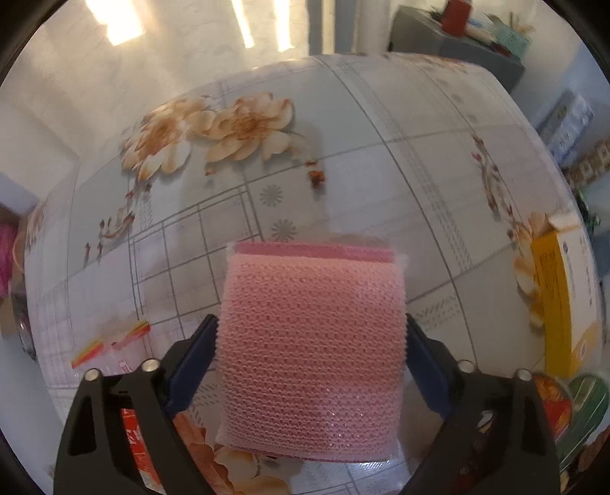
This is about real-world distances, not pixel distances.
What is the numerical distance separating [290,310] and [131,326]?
0.11 metres

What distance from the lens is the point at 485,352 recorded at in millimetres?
100

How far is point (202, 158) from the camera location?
0.456 ft

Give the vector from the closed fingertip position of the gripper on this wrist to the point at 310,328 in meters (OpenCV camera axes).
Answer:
(0.003, -0.007, -0.044)

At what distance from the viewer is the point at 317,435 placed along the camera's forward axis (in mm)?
72

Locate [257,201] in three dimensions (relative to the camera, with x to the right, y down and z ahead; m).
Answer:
(-0.027, -0.031, 0.128)

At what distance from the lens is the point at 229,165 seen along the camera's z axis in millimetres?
136

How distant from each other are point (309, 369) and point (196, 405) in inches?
3.07

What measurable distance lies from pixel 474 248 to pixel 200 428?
194 millimetres

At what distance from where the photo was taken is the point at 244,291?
9.2 cm

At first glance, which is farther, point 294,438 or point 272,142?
point 272,142

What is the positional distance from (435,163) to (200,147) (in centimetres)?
16.1

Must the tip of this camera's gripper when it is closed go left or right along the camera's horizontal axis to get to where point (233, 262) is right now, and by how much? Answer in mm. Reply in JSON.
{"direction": "left", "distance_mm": 31}

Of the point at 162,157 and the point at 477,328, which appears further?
the point at 162,157

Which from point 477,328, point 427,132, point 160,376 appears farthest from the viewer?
point 427,132

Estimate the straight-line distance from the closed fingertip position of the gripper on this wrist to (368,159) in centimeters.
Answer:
10.2

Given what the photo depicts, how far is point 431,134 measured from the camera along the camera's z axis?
0.14 m

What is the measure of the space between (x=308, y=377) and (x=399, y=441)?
0.08 metres

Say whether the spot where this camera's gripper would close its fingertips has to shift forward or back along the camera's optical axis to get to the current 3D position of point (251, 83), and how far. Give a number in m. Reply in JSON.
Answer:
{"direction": "forward", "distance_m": 0.025}

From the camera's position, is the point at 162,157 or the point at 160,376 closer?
the point at 160,376

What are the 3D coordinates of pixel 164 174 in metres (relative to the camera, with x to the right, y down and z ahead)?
(-0.101, -0.058, 0.139)

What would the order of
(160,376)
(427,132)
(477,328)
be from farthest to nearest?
(427,132) → (477,328) → (160,376)

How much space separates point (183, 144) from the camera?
5.67 inches

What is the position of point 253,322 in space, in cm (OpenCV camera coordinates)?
(-2.0, 2.6, 8.7)

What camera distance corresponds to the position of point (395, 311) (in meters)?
0.09

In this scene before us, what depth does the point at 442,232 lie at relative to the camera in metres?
0.12

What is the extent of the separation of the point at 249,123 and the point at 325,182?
0.07m
